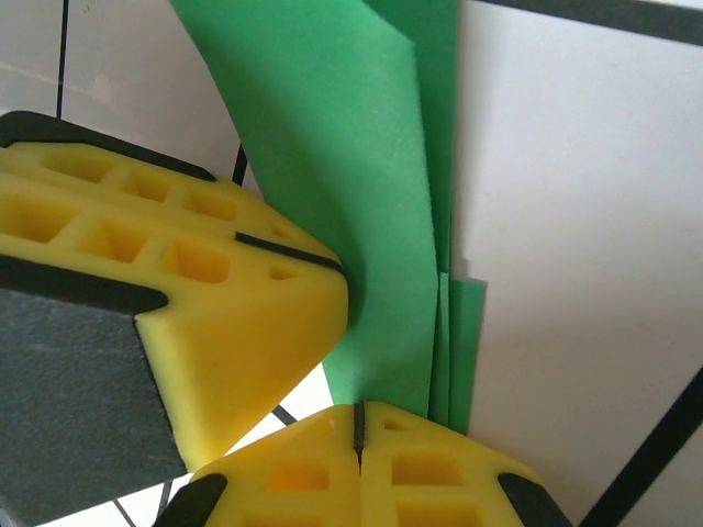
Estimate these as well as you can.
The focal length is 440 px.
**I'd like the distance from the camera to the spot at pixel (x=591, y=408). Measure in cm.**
approximately 6.9 cm

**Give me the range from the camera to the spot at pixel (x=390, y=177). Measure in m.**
approximately 0.078 m

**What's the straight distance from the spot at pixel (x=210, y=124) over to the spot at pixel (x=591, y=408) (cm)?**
approximately 10.5 cm

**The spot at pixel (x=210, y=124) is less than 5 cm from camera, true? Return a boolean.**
false

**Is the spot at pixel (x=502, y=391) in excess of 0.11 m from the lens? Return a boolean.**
false

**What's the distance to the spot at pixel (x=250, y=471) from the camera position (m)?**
approximately 0.065 m

